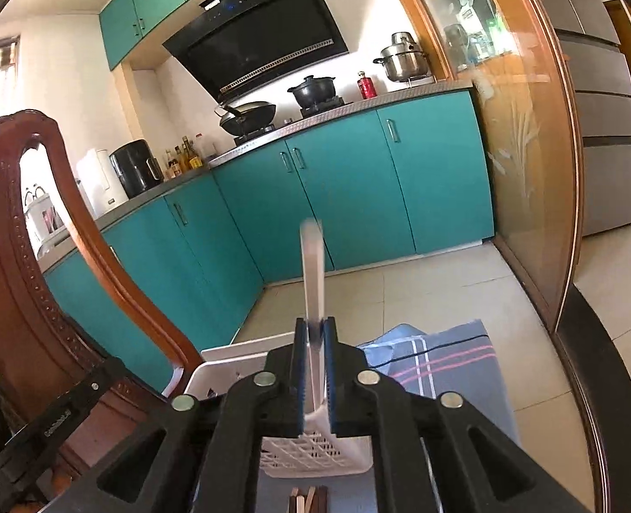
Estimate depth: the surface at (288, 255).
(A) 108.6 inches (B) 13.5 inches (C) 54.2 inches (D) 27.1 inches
C
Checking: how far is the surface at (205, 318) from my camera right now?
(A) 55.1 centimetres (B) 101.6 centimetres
B
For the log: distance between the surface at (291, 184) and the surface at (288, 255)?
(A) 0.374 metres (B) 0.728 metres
A
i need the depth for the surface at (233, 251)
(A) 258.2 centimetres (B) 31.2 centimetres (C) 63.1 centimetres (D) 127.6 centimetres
D
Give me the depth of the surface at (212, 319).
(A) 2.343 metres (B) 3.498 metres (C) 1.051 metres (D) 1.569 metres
C
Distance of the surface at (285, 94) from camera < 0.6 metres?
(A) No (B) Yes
A
